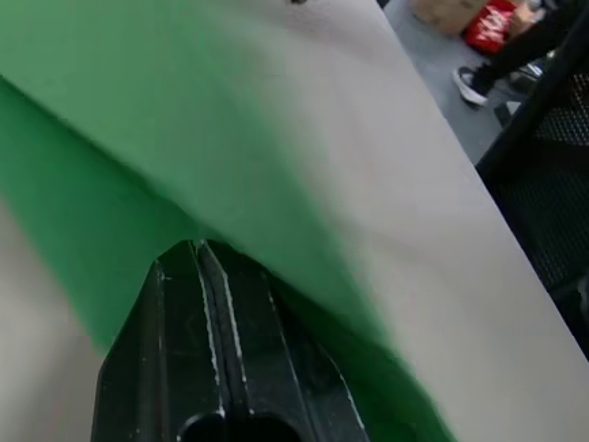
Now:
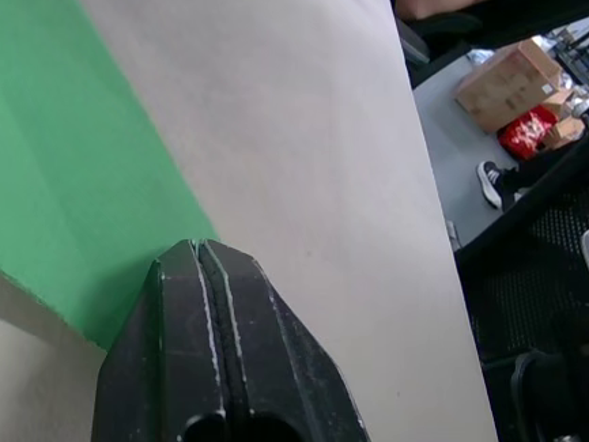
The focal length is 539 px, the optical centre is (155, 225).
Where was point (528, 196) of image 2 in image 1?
[528, 102]
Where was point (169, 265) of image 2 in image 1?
on the gripper
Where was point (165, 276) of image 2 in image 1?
on the gripper
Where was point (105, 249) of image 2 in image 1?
hidden
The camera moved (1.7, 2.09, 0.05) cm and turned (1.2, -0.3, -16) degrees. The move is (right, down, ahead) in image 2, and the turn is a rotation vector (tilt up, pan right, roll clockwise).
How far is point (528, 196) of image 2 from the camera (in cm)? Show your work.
Same point in image 1: (528, 102)
Lens distortion: too large to triangulate
Depth by eye ≈ 45.1 cm
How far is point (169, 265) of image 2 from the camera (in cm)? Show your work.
Same point in image 1: it moves with the camera, so can't triangulate
Depth by eye ≈ 8.2 cm
